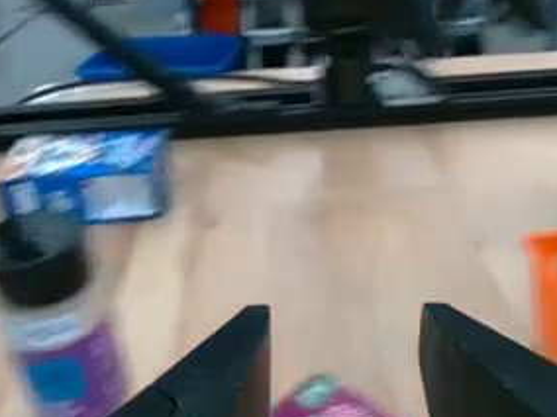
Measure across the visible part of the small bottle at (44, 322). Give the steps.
Physical span ≈ 4.3 cm
Edges: (6, 335), (108, 302)
Span in pixels = sqrt((108 - 6)^2 + (335 - 302)^2) = 107 px
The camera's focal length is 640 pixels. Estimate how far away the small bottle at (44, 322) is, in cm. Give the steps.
Distance from the camera = focal length * physical span / span in pixels = 640 * 4.3 / 107 = 25.7 cm
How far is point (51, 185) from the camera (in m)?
0.463
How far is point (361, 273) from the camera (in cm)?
40.6
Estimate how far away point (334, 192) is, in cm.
49.8
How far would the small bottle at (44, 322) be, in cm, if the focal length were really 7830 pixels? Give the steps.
Distance from the camera = focal length * physical span / span in pixels = 7830 * 4.3 / 107 = 314.7 cm
